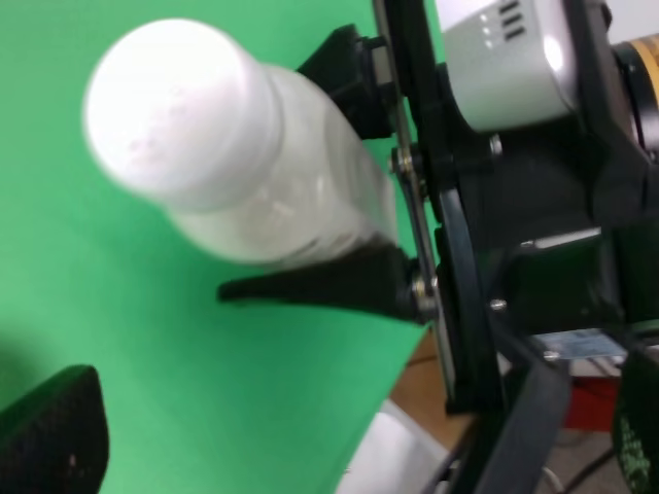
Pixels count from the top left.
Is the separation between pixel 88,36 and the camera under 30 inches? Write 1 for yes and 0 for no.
1
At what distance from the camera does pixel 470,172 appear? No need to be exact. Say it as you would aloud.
Seven inches
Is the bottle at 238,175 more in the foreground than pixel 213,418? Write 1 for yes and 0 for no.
1
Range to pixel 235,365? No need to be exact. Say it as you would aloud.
Fifteen inches
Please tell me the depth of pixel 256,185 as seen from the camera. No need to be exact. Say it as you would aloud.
Six inches
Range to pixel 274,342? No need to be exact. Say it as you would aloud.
Sixteen inches
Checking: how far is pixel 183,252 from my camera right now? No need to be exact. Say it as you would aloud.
Fifteen inches
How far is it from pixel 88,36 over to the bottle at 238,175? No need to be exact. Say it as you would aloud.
Eleven inches
